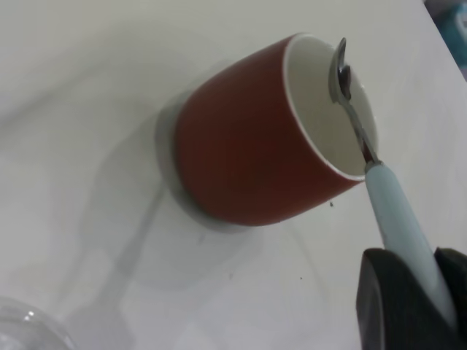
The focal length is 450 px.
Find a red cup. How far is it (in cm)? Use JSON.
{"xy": [266, 149], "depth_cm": 21.5}
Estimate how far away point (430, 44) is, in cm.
67.9
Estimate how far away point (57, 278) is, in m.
0.196
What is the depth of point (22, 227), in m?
0.192
